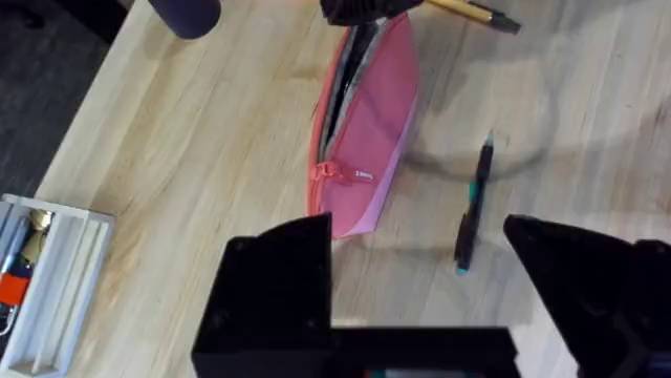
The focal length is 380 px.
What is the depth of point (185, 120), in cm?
47.6
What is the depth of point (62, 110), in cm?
159.1
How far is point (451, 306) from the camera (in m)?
0.37
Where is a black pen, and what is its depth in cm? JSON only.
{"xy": [467, 235], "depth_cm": 37.1}
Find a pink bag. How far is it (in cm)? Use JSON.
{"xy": [369, 92], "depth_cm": 35.1}
